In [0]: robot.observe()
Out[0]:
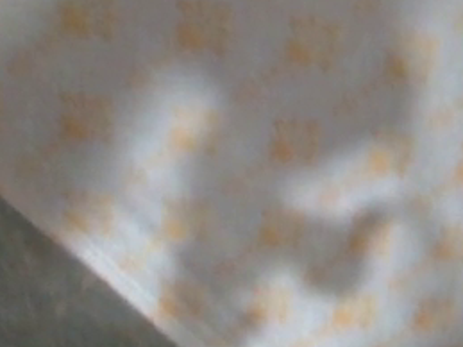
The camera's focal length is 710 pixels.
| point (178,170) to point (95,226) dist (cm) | 9.3 |
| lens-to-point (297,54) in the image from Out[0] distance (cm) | 60.3 |
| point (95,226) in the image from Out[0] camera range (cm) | 64.2 |
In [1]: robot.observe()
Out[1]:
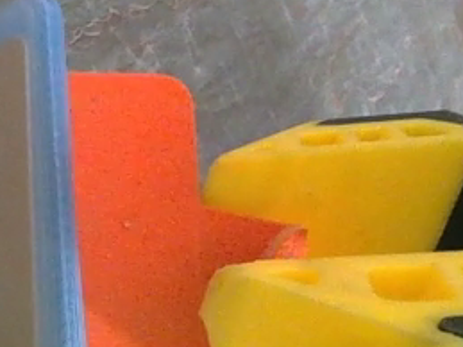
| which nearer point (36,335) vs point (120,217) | point (36,335) |
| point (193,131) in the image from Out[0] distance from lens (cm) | 61.7 |
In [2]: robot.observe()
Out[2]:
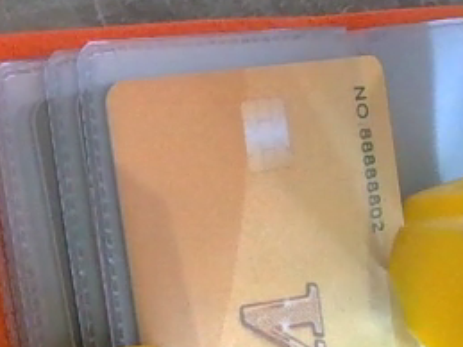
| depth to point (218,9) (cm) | 12.5 |
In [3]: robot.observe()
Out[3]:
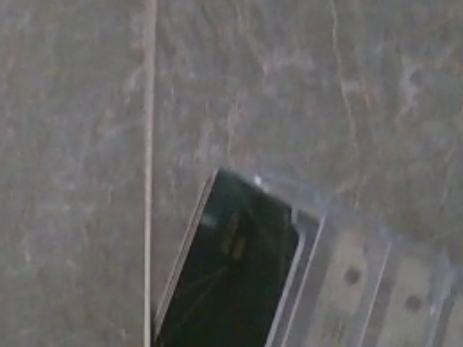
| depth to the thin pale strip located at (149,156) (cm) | 37.9 |
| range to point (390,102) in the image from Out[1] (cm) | 38.8 |
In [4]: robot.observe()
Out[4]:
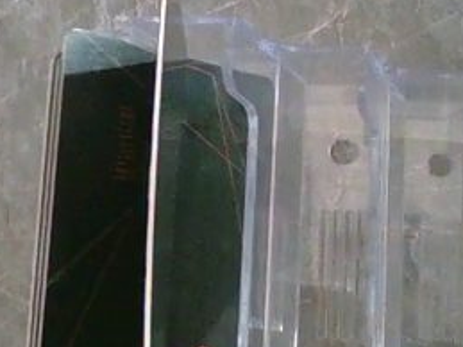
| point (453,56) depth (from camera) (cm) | 22.4 |
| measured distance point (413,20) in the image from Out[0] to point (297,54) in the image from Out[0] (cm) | 10.3 |
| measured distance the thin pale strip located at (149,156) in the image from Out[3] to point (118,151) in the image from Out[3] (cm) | 2.1 |
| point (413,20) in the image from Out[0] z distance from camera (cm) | 61.2 |
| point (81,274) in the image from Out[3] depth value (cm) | 37.2 |
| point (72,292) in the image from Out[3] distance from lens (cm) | 37.0 |
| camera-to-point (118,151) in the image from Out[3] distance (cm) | 38.9 |
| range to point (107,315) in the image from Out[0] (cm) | 62.7 |
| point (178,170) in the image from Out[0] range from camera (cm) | 63.3 |
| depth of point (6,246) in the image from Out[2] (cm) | 8.6 |
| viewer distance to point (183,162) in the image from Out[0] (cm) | 63.0 |
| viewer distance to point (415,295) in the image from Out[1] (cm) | 10.6 |
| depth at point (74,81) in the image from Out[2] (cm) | 9.1 |
